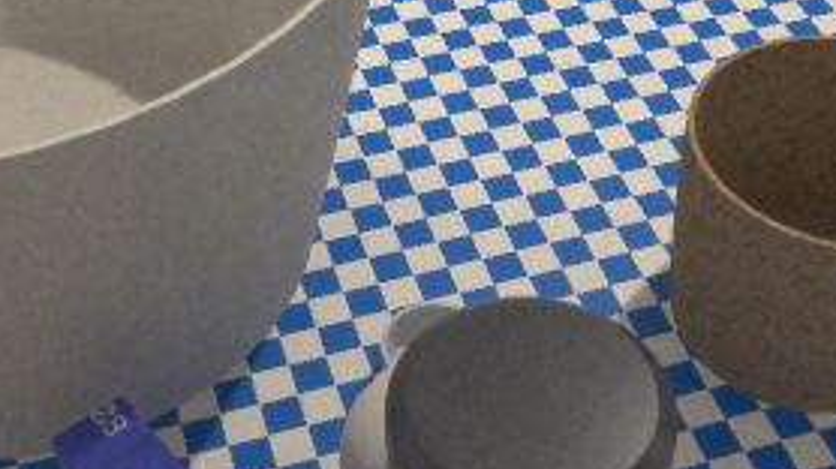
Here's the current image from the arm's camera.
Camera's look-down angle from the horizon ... 46°
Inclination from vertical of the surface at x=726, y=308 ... 3°
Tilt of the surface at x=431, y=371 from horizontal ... 1°
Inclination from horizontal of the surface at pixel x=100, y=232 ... 78°
